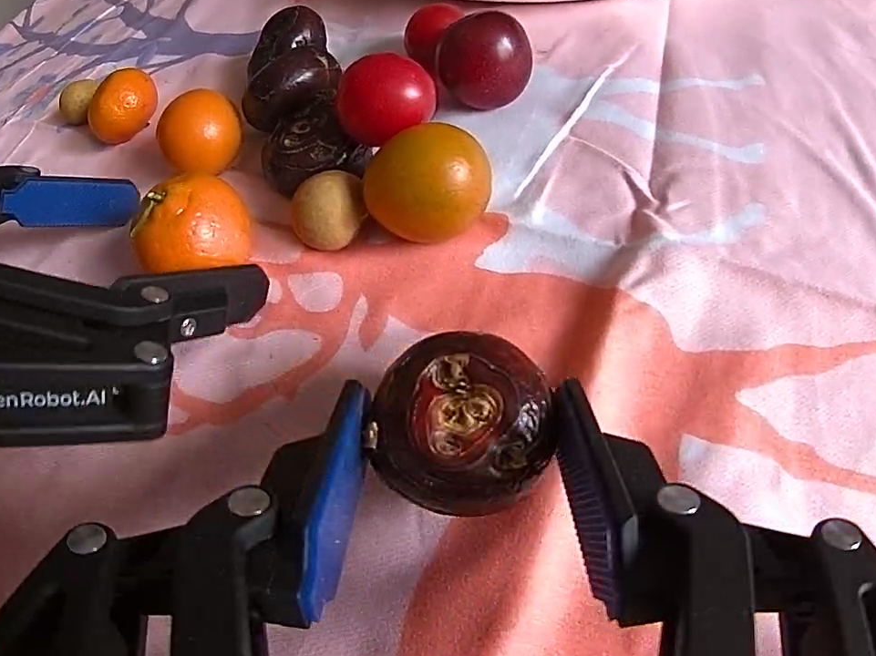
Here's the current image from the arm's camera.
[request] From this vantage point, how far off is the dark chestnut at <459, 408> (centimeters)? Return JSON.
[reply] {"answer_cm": 10.7}
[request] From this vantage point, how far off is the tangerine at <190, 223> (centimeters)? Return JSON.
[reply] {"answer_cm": 15.0}
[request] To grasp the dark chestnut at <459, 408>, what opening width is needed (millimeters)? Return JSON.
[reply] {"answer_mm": 36}
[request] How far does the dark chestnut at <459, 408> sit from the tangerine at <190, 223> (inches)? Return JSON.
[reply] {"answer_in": 3.8}
